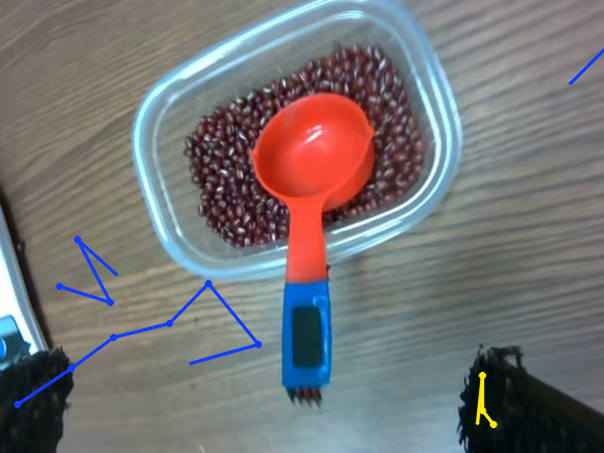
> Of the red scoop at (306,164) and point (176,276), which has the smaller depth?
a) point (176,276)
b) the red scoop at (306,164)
b
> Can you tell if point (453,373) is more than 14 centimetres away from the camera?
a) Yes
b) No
a
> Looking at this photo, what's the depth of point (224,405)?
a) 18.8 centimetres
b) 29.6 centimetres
b
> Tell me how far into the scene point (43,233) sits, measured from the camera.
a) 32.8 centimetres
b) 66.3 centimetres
a
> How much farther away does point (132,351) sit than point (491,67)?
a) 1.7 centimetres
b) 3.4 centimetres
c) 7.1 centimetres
c
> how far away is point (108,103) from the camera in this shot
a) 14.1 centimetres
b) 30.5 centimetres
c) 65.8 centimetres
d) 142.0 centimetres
b
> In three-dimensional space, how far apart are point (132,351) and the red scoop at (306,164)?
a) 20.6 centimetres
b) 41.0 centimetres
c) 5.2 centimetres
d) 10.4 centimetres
a
